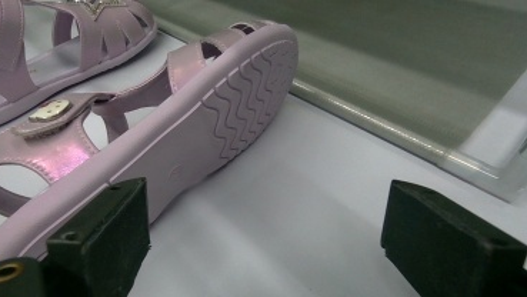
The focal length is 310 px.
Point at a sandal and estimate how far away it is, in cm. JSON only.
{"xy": [217, 97], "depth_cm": 13.4}
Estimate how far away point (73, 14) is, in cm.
24.3
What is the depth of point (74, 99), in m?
0.142
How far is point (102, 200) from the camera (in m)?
0.080
